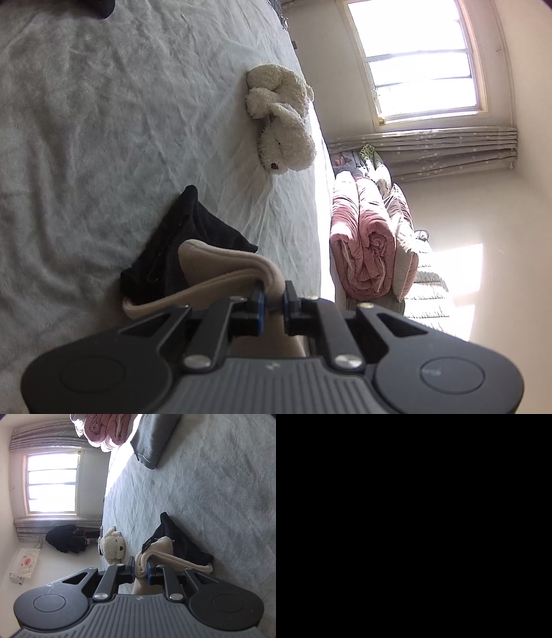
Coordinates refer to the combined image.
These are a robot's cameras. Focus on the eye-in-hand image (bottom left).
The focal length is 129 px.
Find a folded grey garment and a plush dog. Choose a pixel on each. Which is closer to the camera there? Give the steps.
Folded grey garment: pixel (151, 439), depth: about 26.9 cm
Plush dog: pixel (113, 545), depth: about 62.4 cm
Comparison: 26.9 < 62.4
Closer to the camera: folded grey garment
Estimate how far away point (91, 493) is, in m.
2.43
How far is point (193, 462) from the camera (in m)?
0.20
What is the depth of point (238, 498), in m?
0.13
